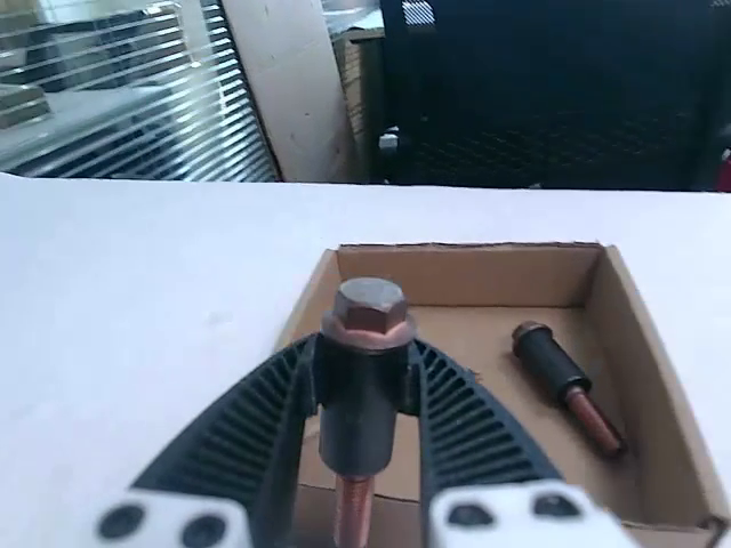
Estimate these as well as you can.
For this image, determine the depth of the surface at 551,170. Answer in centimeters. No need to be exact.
71 cm
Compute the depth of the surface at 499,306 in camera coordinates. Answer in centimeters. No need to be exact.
29 cm
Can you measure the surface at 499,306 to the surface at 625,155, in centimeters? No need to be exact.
50 cm
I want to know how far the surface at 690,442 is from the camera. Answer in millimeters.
170 mm
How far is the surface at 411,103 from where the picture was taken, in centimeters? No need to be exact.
72 cm
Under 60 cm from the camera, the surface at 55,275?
Yep
